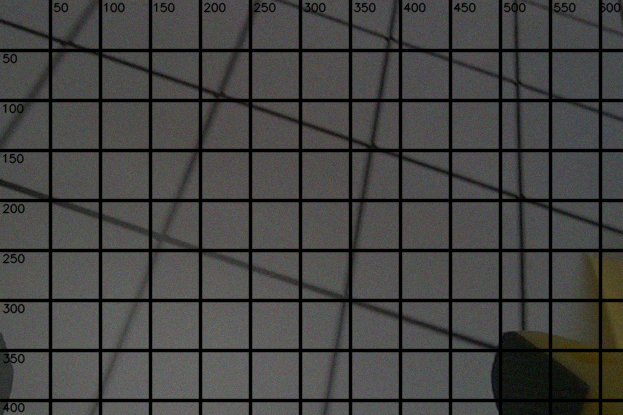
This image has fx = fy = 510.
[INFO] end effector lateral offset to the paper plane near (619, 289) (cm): right by 21.7
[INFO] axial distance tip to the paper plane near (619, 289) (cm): 16.3
